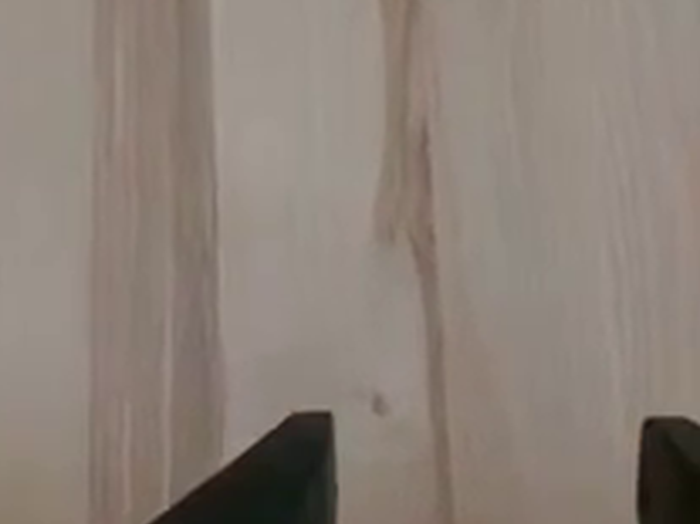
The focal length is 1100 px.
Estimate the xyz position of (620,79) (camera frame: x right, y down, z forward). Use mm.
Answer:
(63, -42, 249)

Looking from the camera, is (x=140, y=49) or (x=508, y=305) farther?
(x=508, y=305)

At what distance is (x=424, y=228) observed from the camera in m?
0.219

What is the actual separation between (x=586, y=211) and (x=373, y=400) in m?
0.068

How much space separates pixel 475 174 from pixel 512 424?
5.2cm

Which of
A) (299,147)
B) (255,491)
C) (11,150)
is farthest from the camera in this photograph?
(299,147)

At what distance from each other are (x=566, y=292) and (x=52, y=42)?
0.377 feet

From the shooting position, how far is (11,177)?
18.6cm

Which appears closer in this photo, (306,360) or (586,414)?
(306,360)

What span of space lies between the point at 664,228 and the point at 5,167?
144 millimetres

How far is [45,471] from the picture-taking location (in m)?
0.180

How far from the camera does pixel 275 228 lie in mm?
205

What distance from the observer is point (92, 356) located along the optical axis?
0.612 feet

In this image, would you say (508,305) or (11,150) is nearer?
(11,150)

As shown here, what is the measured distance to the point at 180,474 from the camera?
7.46 inches

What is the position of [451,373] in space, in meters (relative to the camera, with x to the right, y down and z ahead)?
(0.020, 0.022, 0.216)

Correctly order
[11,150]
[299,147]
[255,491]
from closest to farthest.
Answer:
[255,491], [11,150], [299,147]

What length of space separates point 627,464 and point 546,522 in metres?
0.024

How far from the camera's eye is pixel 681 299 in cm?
24.5

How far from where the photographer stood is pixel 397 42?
8.82 inches

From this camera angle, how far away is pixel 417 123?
22.3 cm

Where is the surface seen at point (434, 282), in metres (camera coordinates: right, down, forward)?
(0.017, 0.004, 0.218)

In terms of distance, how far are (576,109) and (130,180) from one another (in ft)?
0.338
